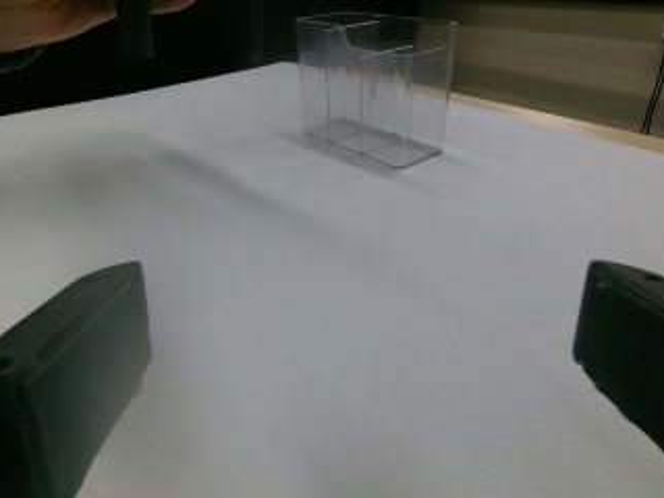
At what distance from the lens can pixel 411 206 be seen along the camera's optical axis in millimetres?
304

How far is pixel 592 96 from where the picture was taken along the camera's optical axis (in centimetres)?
136.1

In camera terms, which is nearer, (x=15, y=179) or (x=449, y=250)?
(x=449, y=250)

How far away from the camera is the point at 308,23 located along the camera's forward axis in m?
0.366

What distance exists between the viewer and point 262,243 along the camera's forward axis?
0.274 m

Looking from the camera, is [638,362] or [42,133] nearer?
[638,362]

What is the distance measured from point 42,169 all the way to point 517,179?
0.394m

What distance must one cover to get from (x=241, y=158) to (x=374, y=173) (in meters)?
0.118

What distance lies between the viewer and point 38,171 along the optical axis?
385mm

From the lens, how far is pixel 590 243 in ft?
0.846

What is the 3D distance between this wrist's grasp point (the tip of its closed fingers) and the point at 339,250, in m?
0.151

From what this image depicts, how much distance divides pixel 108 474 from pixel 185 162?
0.283 m

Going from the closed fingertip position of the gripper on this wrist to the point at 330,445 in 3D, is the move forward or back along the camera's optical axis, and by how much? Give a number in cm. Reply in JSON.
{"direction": "forward", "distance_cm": 4.8}

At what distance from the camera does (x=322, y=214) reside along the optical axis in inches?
11.84

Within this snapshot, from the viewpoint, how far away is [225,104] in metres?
0.530

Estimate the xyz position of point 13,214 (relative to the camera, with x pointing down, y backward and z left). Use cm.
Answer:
(-2.5, -32.0, 23.1)

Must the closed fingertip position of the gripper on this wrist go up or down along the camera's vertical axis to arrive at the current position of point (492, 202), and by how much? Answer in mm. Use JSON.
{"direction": "up", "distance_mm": 38}

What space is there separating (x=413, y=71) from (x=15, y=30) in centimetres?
27.0

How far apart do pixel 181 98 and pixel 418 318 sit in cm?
47.7

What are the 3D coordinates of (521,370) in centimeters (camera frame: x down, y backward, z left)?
(4.9, -18.4, -7.7)

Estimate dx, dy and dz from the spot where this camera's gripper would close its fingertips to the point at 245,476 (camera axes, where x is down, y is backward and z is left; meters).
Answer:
(0.071, -0.040, 0.035)

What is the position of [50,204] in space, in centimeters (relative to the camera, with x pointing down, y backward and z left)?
(-3.4, -33.2, 21.2)

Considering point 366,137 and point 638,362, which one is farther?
point 366,137

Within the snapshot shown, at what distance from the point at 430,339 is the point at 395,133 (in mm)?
187

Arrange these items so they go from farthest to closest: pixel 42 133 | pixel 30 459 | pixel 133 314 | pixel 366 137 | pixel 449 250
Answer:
pixel 42 133 > pixel 366 137 > pixel 449 250 > pixel 133 314 > pixel 30 459

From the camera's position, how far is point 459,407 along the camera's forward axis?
0.560 ft

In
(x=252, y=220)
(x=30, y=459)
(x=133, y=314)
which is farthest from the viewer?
(x=252, y=220)
